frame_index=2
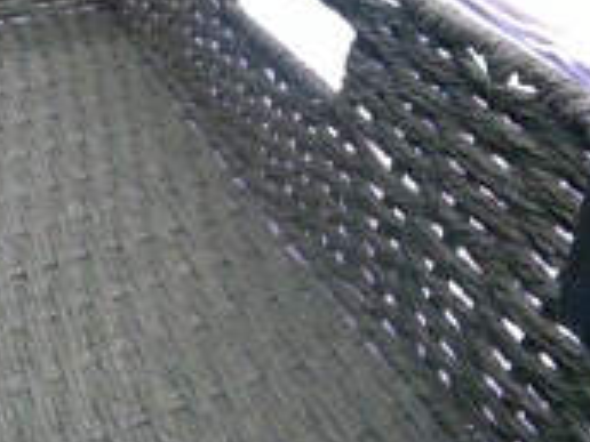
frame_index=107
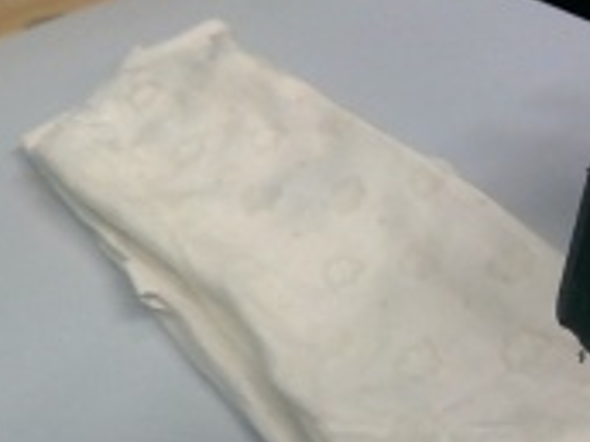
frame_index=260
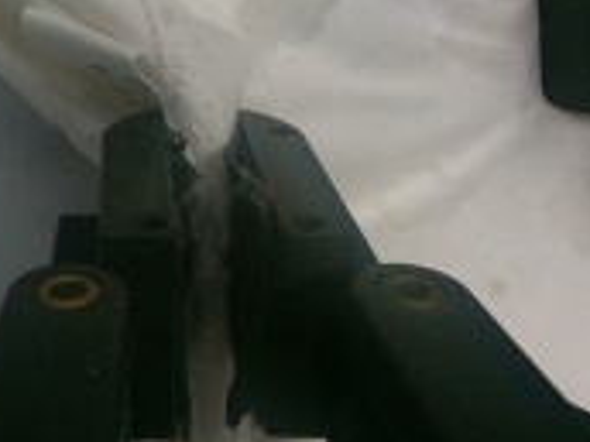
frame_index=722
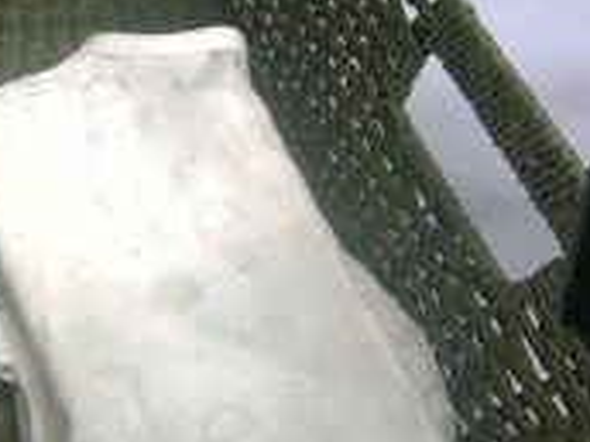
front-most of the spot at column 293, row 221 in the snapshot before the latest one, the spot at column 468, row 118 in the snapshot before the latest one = spot at column 293, row 221 in the snapshot before the latest one
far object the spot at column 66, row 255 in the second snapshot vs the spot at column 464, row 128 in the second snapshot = spot at column 464, row 128 in the second snapshot
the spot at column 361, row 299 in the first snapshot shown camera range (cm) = 25.9
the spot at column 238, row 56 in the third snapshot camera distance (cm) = 10.7
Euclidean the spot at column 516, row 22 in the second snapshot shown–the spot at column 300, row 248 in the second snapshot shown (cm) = 26.1
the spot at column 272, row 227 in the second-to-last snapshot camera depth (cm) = 8.2
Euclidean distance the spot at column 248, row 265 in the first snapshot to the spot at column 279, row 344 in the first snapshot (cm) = 3.6
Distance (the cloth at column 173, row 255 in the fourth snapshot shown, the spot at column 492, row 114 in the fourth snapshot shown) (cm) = 11.3
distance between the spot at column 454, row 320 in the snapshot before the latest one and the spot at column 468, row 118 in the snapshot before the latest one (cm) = 5.3
